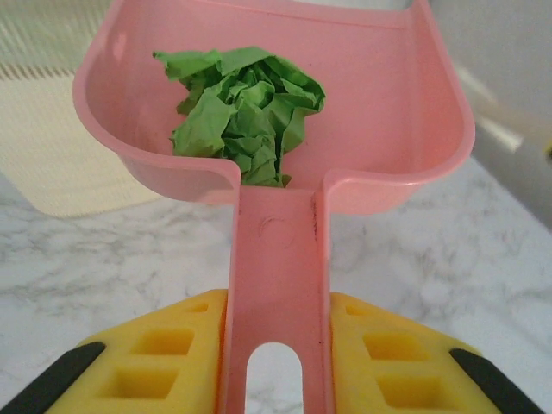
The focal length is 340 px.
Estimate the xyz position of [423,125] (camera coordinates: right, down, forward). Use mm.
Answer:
(64, -34, 144)

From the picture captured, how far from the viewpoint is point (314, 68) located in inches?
6.23

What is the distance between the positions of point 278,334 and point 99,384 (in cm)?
3.8

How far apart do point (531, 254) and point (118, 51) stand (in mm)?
557

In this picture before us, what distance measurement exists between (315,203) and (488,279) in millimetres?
445

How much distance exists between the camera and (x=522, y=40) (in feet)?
1.72

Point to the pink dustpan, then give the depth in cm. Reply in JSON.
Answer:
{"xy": [379, 95], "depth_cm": 15.5}

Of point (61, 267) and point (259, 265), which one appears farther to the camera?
point (61, 267)

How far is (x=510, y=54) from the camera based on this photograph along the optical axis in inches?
21.42

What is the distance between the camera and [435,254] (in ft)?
1.47

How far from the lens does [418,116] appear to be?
0.15 meters

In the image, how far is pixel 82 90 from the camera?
3.90 inches

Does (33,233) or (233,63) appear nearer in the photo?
(233,63)

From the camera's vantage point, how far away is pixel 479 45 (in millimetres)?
583

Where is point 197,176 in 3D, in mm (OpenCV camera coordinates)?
(-21, -8, 92)

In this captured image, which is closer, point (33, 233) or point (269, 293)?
point (269, 293)

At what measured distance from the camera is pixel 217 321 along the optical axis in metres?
0.08

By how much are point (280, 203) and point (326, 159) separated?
0.185ft
